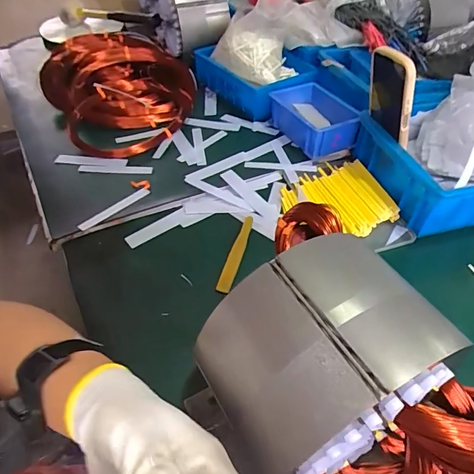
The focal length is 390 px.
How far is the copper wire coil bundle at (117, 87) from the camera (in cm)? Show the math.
Edges: (40, 86), (196, 86)
True span ≈ 28.2 cm
Span in the image = 196 - 40 = 156 px
Depth = focal length × true span / span in the image = 390 × 28.2 / 156 = 70.5 cm
